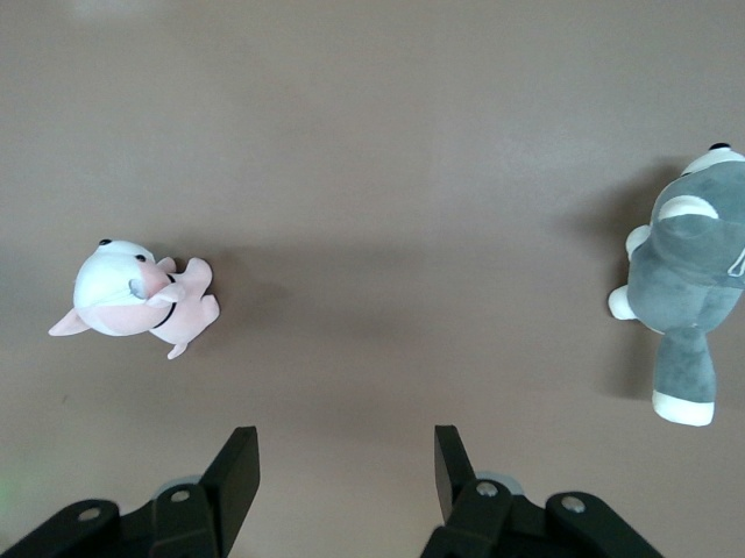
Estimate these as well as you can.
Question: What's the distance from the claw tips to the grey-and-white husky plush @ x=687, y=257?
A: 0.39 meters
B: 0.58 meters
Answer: A: 0.39 meters

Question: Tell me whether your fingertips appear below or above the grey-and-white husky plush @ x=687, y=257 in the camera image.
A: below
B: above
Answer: A: below

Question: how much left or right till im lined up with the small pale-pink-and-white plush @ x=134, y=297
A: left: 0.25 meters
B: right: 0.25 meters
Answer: A: left: 0.25 meters

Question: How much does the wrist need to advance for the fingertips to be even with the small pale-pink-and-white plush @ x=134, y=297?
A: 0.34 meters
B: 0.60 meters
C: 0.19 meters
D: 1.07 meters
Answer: A: 0.34 meters

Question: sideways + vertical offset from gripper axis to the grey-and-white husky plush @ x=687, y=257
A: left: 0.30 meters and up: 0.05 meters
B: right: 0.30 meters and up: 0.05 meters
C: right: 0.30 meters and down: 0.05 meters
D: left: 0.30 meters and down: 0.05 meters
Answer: B: right: 0.30 meters and up: 0.05 meters

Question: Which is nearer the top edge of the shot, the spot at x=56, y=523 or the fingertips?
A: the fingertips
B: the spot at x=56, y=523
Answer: A: the fingertips

